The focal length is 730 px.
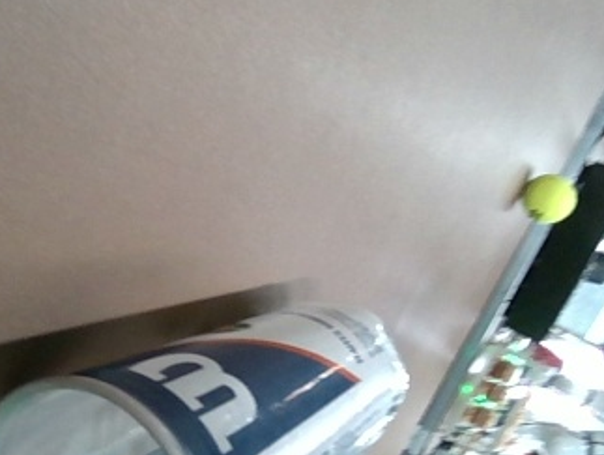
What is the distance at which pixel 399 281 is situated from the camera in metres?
0.597

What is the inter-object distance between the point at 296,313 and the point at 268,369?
69 mm

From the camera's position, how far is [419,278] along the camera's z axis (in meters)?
0.667

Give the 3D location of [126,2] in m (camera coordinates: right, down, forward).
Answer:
(-0.040, -0.050, 0.164)

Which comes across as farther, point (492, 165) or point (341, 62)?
point (492, 165)

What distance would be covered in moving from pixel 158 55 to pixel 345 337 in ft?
0.476

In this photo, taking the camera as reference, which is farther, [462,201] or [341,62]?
[462,201]

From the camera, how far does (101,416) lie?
187 millimetres

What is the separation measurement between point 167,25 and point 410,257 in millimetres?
432

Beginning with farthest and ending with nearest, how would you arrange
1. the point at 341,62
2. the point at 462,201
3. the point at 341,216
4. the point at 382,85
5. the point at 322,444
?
1. the point at 462,201
2. the point at 341,216
3. the point at 382,85
4. the point at 341,62
5. the point at 322,444

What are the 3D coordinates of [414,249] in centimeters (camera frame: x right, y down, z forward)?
(8.8, 1.9, 58.8)

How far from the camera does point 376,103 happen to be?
1.143ft

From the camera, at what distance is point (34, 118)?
154 millimetres

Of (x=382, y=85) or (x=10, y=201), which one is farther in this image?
(x=382, y=85)

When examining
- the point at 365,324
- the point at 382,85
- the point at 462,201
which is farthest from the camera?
the point at 462,201

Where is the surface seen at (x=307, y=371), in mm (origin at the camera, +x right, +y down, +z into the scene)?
(2, 49, 243)

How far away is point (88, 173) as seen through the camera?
178 millimetres

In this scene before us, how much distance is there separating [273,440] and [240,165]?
0.315 ft

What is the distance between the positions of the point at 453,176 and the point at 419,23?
0.833ft

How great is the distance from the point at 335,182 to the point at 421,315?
1.553 ft

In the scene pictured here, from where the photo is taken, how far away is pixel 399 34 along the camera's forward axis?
1.087ft

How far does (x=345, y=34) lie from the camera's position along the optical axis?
0.918 feet

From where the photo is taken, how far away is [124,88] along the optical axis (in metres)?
0.177
